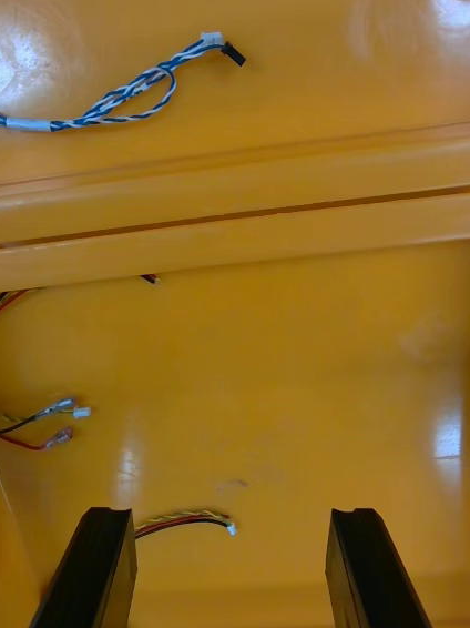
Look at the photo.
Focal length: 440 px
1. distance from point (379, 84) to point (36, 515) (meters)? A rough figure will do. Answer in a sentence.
The 3D distance between point (379, 84) and point (36, 515) comes to 0.30 meters.
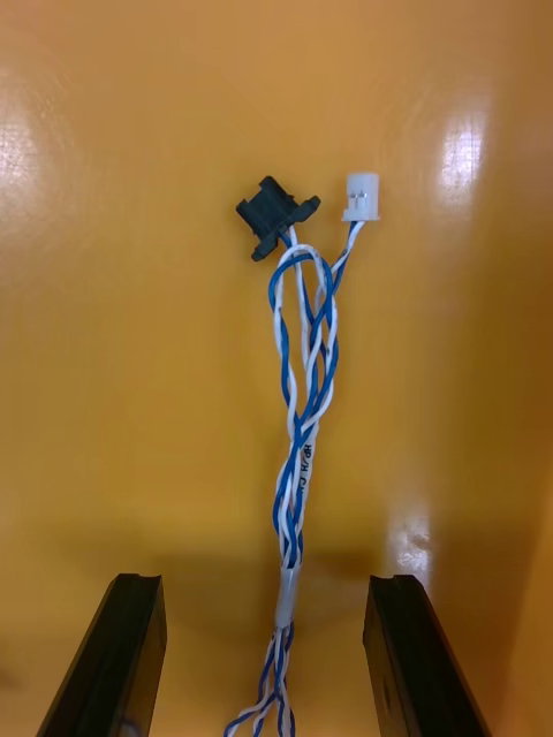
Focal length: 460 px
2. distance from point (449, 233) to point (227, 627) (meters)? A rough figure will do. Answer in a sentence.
The 3D distance between point (449, 233) and point (227, 627) comes to 0.11 meters.
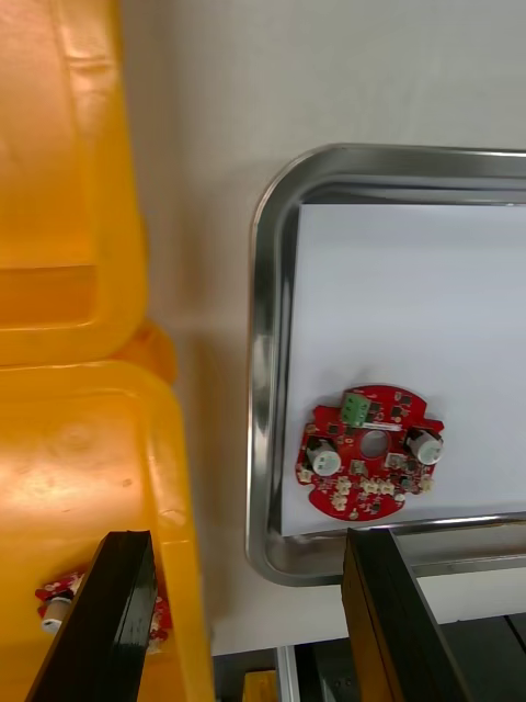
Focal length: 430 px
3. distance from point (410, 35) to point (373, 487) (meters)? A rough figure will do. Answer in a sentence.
The 3D distance between point (410, 35) and point (373, 487) comes to 0.24 meters.
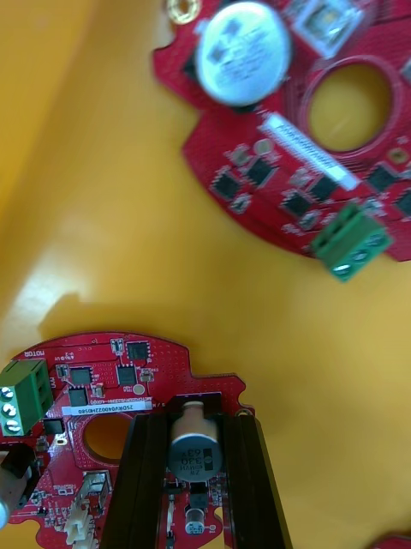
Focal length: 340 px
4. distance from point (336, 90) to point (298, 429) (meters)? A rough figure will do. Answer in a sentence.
The 3D distance between point (336, 90) and point (298, 429) comes to 0.12 meters.
